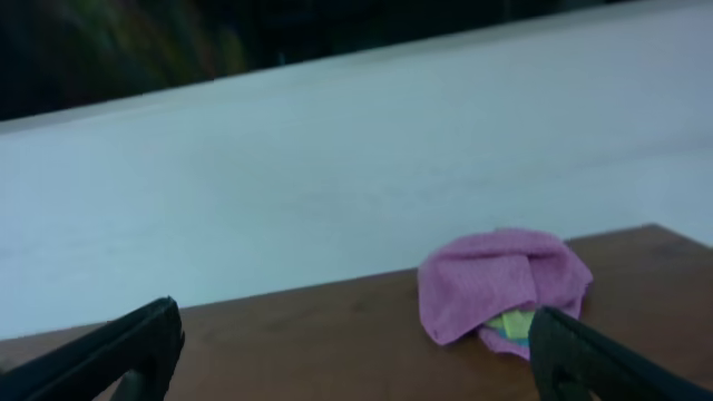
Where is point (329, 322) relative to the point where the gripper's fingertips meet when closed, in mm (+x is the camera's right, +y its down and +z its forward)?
(-35, 149, 442)

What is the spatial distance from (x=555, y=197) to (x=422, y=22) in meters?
0.39

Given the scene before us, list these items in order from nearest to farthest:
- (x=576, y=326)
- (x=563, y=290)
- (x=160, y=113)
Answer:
(x=576, y=326) → (x=563, y=290) → (x=160, y=113)

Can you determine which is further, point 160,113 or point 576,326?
point 160,113

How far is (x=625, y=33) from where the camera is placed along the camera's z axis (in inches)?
23.02

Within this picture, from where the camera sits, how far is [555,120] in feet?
2.03

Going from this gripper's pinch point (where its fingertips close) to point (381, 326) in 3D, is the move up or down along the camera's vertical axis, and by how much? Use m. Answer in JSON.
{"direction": "down", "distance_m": 0.144}

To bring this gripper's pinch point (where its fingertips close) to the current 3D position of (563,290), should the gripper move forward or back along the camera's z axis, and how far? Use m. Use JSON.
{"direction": "forward", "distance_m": 0.344}

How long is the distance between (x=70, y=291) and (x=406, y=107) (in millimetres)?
714

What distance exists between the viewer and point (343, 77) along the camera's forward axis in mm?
589

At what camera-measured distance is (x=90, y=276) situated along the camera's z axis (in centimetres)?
67.6

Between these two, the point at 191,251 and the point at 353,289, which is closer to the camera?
the point at 353,289

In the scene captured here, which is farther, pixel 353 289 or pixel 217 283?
pixel 217 283

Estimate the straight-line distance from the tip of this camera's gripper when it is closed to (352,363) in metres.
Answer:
0.39

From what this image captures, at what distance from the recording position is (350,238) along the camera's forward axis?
0.67 meters

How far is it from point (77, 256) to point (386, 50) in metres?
0.67

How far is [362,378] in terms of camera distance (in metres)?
0.42

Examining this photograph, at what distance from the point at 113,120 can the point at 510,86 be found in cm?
67.0

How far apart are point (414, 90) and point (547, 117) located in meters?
0.24

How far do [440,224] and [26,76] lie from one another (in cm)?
76.2

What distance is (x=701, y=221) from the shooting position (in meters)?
0.67

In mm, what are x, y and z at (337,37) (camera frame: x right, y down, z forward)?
(-26, -264, 590)

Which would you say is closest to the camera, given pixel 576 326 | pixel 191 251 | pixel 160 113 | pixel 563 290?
pixel 576 326

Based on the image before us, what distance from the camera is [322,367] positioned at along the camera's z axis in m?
0.45

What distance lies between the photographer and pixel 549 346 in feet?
0.28

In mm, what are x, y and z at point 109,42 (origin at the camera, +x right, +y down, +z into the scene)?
(-405, -260, 596)

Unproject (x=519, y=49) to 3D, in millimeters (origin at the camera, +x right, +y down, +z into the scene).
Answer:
(272, -243, 585)
